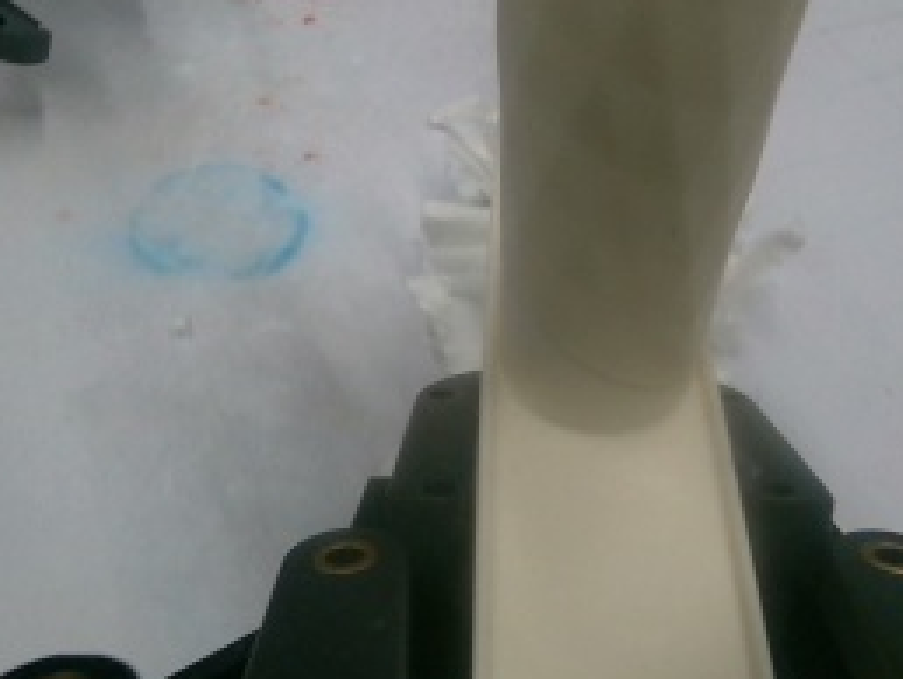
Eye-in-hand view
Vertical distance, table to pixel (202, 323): 0.0 inches
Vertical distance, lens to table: 6.6 inches
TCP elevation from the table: 2.7 inches
